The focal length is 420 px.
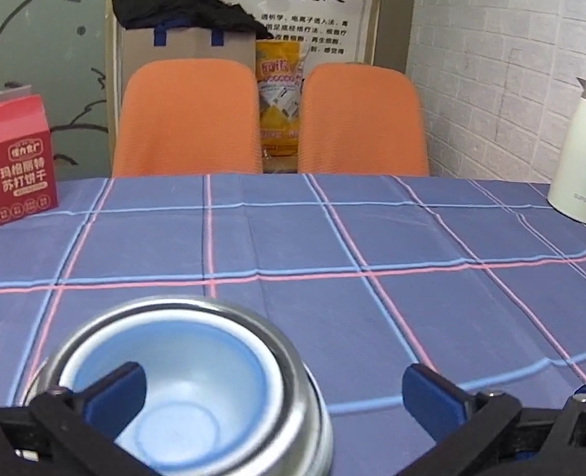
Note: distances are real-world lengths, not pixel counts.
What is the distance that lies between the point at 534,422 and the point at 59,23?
1.627 meters

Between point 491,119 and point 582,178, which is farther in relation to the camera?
point 491,119

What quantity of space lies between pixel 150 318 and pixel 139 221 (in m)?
0.271

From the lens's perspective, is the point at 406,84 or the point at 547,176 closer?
the point at 547,176

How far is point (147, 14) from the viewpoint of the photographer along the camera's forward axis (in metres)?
1.072

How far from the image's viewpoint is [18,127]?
43.0 centimetres

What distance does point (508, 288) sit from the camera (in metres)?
0.408

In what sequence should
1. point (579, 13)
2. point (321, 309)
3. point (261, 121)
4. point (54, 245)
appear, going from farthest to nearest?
point (261, 121) → point (579, 13) → point (54, 245) → point (321, 309)

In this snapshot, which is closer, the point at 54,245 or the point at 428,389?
the point at 428,389

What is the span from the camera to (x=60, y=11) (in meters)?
1.176

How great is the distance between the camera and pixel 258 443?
170 mm

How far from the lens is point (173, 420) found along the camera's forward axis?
0.729 feet

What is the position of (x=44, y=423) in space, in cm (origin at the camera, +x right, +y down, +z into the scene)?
(-5.2, 3.8, 7.1)

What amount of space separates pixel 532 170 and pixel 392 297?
2.356 feet

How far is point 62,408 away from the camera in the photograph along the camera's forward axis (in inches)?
3.09

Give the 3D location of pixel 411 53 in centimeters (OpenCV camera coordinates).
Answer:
(43.2, -68.2, 141.8)

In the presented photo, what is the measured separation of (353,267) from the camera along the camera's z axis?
1.387 feet

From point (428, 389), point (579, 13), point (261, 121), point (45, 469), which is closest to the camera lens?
point (45, 469)

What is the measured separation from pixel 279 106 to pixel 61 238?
1018 mm

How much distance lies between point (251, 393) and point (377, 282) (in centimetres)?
22.4

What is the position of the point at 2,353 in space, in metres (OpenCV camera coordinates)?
(-0.227, 0.086, 0.267)

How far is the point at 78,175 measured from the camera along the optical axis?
4.811 ft

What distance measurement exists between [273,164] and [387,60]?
616 millimetres
